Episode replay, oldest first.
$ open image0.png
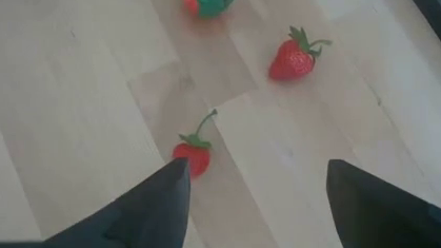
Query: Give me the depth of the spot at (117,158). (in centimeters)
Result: 24.5 centimetres
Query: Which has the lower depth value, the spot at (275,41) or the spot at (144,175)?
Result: the spot at (144,175)
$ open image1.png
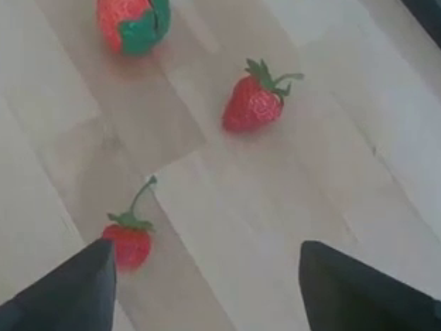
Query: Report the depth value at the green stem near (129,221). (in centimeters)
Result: 25.0 centimetres
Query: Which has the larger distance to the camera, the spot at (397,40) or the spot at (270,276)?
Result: the spot at (397,40)
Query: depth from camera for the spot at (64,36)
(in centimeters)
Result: 28.5 centimetres
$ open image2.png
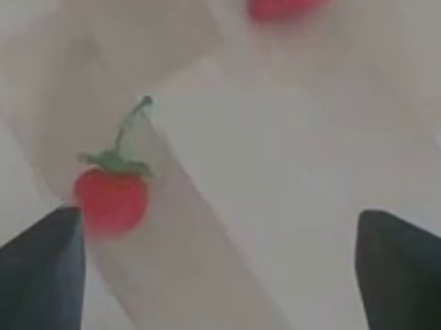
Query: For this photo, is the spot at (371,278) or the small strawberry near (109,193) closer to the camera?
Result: the spot at (371,278)
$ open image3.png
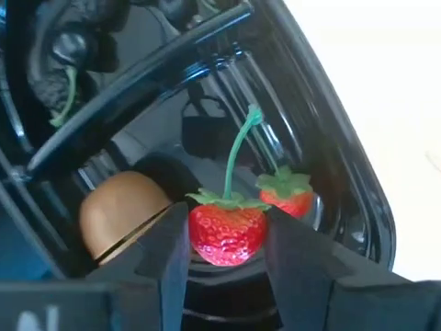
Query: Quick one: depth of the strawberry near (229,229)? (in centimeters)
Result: 9.5 centimetres
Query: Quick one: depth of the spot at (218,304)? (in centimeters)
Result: 17.4 centimetres
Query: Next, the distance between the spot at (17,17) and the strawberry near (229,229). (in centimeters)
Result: 15.3 centimetres
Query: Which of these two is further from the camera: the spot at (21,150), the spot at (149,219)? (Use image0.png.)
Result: the spot at (21,150)
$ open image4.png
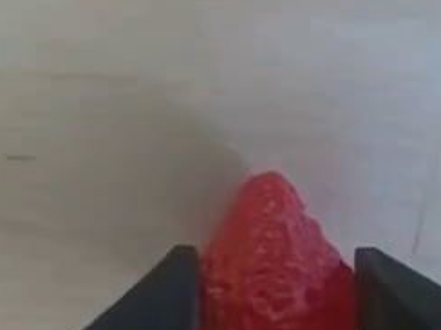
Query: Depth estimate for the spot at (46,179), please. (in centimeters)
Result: 11.0 centimetres
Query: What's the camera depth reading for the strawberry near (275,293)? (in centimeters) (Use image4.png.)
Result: 9.7 centimetres
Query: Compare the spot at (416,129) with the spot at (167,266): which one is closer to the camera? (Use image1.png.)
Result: the spot at (167,266)
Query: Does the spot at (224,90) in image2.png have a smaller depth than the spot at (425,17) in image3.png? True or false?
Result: false
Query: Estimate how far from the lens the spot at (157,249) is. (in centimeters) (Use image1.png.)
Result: 25.2 centimetres
